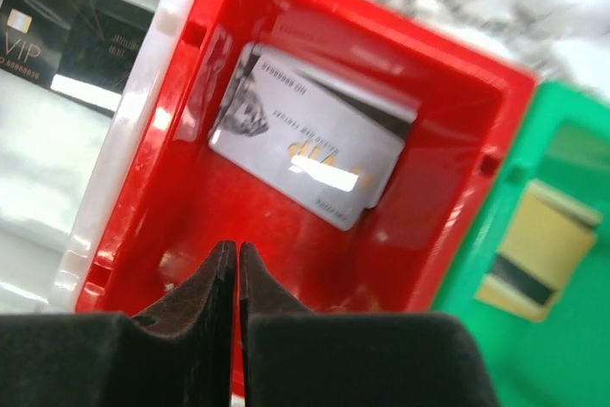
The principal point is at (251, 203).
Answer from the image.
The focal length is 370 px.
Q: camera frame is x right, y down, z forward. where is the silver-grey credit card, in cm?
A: (2.4, -3.5, 18.8)
